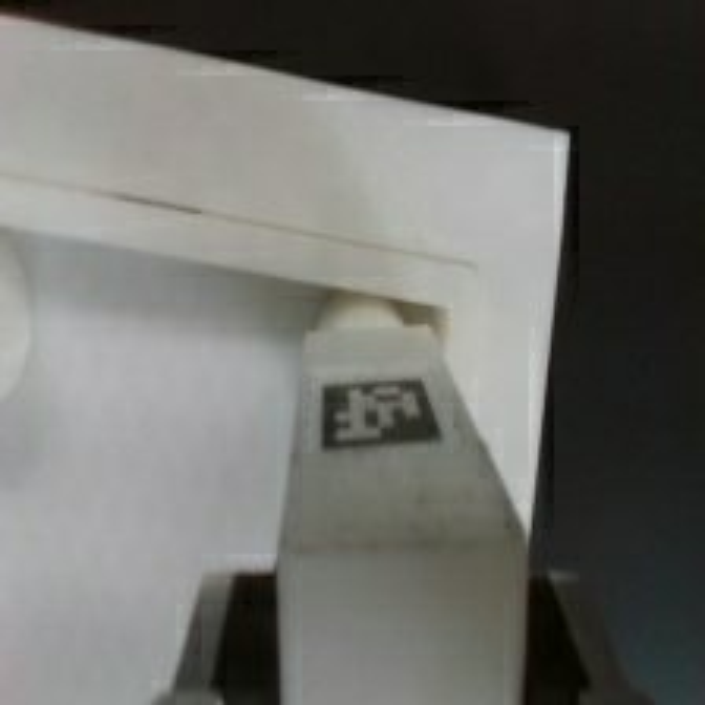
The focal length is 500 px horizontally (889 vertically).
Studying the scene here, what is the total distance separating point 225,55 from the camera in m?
0.143

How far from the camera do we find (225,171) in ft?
0.390

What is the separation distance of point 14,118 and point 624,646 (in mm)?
201

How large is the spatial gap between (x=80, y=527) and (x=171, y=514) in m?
0.028

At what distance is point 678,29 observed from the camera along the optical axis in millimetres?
148

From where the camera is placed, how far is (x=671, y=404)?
6.37 inches

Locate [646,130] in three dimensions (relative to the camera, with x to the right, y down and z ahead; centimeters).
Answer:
(8.7, -3.7, 15.1)

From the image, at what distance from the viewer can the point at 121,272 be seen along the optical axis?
14.6cm

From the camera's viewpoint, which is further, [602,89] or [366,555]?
[602,89]

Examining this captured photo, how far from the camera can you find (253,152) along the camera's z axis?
0.118m

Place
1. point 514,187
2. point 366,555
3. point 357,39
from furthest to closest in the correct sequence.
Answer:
point 357,39
point 514,187
point 366,555

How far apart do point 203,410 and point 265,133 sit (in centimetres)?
5.8

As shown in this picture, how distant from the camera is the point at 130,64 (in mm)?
115

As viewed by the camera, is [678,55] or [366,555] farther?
[678,55]

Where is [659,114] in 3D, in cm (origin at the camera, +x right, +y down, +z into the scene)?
(9.1, -3.9, 15.1)

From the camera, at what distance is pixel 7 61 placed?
0.114 m

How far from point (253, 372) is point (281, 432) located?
0.045ft

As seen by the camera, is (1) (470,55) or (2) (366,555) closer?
(2) (366,555)

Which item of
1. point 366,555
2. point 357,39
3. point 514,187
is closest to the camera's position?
point 366,555

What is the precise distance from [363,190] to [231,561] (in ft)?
0.270

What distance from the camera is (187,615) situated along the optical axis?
16.0 cm

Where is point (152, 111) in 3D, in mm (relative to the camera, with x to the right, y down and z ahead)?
(-48, -31, 117)

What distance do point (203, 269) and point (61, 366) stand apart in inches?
1.80
